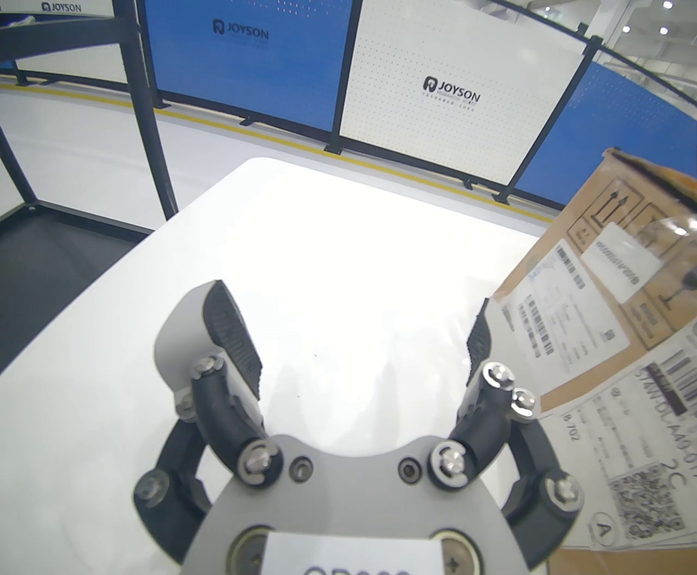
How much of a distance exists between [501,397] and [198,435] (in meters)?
0.095

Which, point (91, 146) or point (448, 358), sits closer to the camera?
point (448, 358)

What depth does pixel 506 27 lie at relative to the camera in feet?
4.733

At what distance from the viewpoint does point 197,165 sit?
1.499 m

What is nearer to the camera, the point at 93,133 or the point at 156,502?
the point at 156,502

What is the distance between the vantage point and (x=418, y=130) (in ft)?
6.372

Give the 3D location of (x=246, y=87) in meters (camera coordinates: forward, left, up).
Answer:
(1.882, 0.829, 1.502)

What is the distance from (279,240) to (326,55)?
208.3cm

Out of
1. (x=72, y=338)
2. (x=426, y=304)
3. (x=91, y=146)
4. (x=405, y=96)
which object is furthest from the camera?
(x=405, y=96)

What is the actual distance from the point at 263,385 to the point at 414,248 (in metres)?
0.230

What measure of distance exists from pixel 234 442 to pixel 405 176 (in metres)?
2.248

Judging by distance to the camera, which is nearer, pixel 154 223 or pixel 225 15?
pixel 154 223

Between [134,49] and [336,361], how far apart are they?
0.453 meters

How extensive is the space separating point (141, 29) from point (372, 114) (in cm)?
179.5

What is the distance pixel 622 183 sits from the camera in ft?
0.502

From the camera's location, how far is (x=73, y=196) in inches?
42.91

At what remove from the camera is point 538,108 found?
1.712m

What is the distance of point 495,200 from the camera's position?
7.089ft

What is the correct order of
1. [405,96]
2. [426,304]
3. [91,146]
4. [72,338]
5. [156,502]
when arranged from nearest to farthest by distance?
[156,502], [72,338], [426,304], [91,146], [405,96]

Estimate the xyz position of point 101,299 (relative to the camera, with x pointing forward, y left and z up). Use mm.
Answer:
(184, 190, -9)

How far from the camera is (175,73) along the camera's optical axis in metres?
1.861

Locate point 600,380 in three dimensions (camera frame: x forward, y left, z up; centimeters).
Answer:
(13.7, -13.7, -5.3)

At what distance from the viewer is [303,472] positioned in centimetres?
6.0
